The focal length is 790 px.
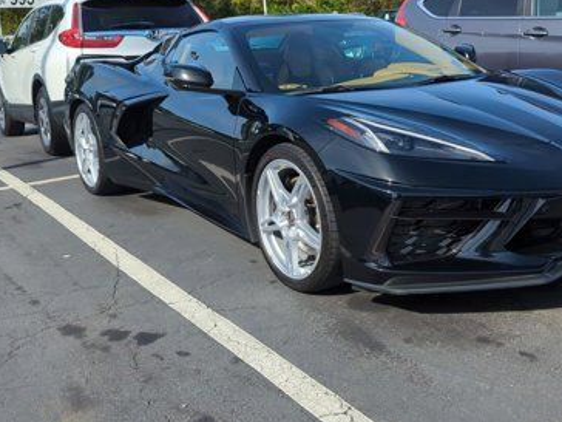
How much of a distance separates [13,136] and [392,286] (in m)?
8.40

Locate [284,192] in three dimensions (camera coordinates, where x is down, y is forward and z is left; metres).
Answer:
(-0.09, 3.82, -0.02)

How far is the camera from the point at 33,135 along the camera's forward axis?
1065 cm

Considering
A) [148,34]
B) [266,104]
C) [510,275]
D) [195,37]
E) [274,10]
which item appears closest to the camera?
[510,275]

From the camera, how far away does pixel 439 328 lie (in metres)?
3.30

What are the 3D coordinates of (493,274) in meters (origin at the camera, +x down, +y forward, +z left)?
(0.26, 3.13, -0.85)

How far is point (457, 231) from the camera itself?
316 centimetres

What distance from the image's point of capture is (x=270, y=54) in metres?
4.39

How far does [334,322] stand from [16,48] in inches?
290

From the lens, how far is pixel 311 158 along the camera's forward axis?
3.53 m

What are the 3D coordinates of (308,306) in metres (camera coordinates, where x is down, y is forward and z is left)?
(0.44, 3.67, -0.13)

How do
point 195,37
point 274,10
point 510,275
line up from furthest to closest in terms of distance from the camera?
1. point 274,10
2. point 195,37
3. point 510,275

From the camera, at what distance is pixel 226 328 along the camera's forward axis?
3.52 metres

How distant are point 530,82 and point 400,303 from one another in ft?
5.21

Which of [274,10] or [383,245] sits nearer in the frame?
[383,245]

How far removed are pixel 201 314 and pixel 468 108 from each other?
1.57 metres

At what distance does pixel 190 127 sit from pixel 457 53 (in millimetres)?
1806

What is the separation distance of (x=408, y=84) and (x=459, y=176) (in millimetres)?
1125

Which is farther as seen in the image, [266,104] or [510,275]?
[266,104]

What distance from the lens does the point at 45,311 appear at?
12.9ft

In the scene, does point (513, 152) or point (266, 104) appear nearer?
point (513, 152)

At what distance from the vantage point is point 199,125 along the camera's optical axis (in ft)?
14.8

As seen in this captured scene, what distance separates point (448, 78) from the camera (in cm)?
430
